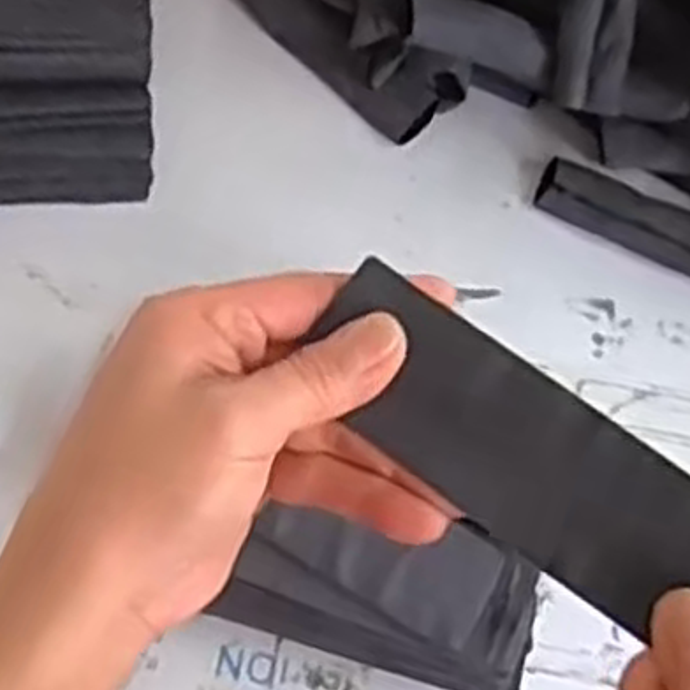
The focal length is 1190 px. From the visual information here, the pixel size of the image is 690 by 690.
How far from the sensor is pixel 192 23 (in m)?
0.634

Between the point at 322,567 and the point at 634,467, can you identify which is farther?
the point at 322,567

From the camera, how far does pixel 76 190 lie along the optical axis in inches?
23.15

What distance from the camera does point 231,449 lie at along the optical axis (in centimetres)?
31.5

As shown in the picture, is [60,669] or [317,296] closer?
[60,669]

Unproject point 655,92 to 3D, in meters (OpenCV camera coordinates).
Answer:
(0.158, -0.128, 0.605)

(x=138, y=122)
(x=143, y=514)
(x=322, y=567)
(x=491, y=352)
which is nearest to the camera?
(x=143, y=514)

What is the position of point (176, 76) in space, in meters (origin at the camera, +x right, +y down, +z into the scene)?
(-0.088, -0.141, 0.612)

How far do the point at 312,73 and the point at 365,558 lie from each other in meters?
0.278

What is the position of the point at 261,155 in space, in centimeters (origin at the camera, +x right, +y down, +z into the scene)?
(-4.3, -9.8, 60.7)

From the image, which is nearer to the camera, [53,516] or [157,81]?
[53,516]

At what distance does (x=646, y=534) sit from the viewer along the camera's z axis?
1.087 feet

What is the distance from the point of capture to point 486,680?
1.581 ft

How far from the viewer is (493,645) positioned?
479 millimetres

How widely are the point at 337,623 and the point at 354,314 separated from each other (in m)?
0.181

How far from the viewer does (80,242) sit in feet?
1.904

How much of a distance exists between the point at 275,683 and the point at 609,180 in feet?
0.978

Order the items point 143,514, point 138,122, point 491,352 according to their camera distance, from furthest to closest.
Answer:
1. point 138,122
2. point 491,352
3. point 143,514

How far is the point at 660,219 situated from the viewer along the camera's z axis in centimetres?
61.8

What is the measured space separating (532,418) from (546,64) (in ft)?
1.009

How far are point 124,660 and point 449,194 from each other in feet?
1.166

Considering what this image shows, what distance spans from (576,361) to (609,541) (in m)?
0.266

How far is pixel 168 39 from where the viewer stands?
0.619 meters
